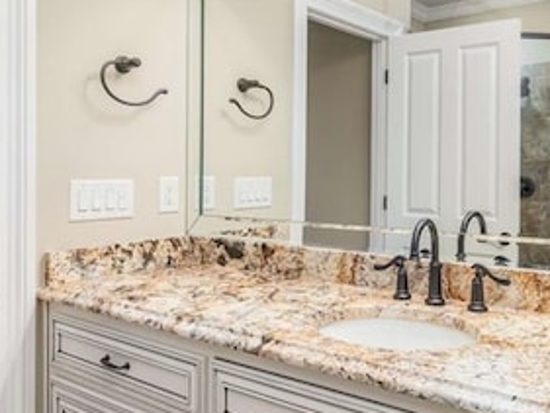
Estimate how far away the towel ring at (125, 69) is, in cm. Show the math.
Opposite edges: (108, 60), (150, 105)
Physical size: about 19.5 cm
Size in the image = sqrt((150 - 108)^2 + (105 - 60)^2) = 62 px
Focal length: about 580 px
Distance = focal length * physical size / size in the image = 580 * 19.5 / 62 = 182.4 cm
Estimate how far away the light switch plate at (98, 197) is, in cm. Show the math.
Opposite edges: (69, 200), (134, 200)
Physical size: about 20.2 cm
Size in the image = 134 - 69 = 65 px
Distance = focal length * physical size / size in the image = 580 * 20.2 / 65 = 180.2 cm
